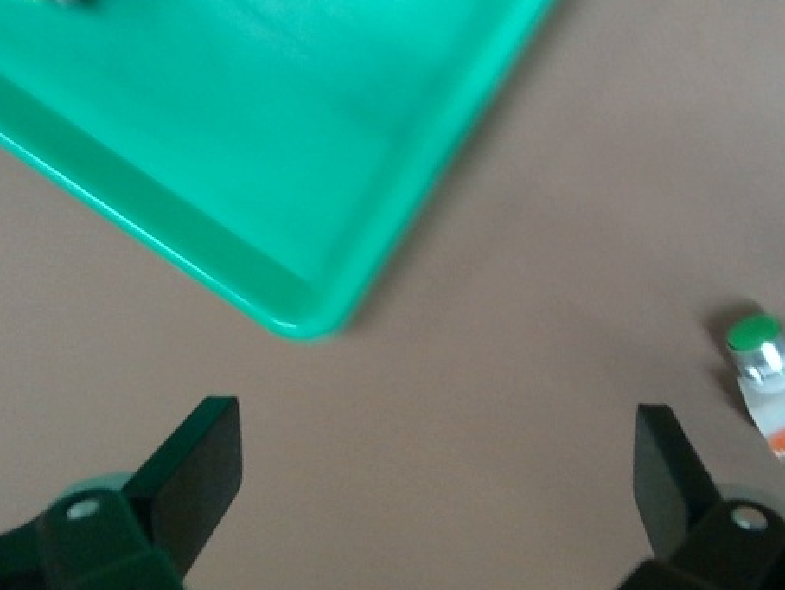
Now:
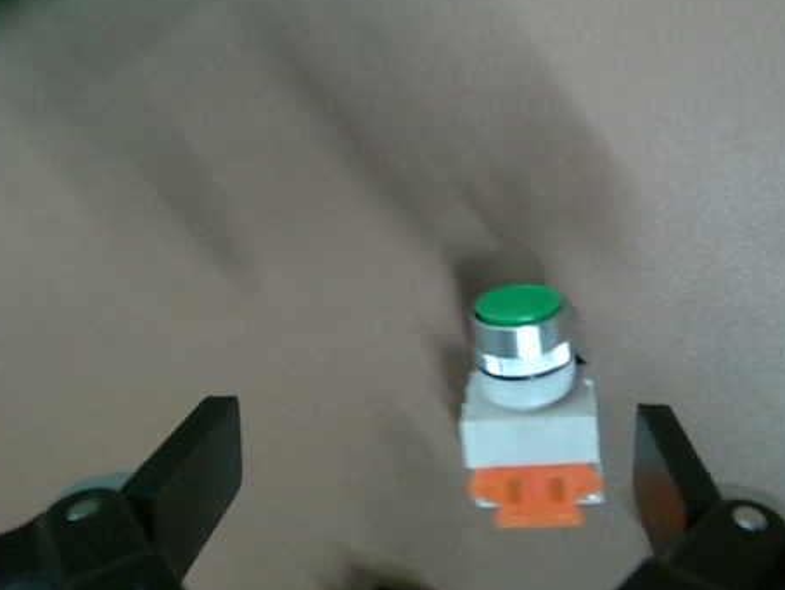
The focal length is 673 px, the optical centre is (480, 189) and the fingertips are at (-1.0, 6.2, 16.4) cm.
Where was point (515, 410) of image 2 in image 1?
[777, 393]
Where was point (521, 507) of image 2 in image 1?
out of view
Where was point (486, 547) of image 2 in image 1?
out of view
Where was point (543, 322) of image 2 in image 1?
[774, 338]
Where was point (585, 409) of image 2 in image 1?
out of view
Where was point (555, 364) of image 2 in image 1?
out of view
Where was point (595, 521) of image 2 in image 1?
out of view
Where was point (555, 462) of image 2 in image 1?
out of view
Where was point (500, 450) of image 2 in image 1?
[779, 419]
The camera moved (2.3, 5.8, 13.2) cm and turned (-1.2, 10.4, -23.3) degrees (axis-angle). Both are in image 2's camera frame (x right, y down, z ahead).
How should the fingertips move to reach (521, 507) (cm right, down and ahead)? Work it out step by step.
In image 1: out of view, so can't triangulate
Depth ≈ 17.8 cm
Right of the camera = (x − centre x) × depth ÷ focal length = (521 − 480) × 17.8 ÷ 673 = 1.1 cm
Down from the camera = (y − centre y) × depth ÷ focal length = (507 − 189) × 17.8 ÷ 673 = 8.4 cm
From the fingertips = (right, down, depth) − fingertips = (1.1, 8.4, 17.8) − (-1.0, 6.2, 16.4) = (2.1, 2.2, 1.4) cm
Is that point where the fingertips would close? no
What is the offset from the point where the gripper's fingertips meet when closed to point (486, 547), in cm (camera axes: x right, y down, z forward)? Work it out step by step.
In image 1: out of view, so can't triangulate
Depth ≈ 22.2 cm
Right of the camera = (x − centre x) × depth ÷ focal length = (486 − 480) × 22.2 ÷ 673 = 0.2 cm
Down from the camera = (y − centre y) × depth ÷ focal length = (547 − 189) × 22.2 ÷ 673 = 11.8 cm
From the fingertips = (right, down, depth) − fingertips = (0.2, 11.8, 22.2) − (-1.0, 6.2, 16.4) = (1.2, 5.6, 5.8) cm
Is that point where the fingertips would close? no
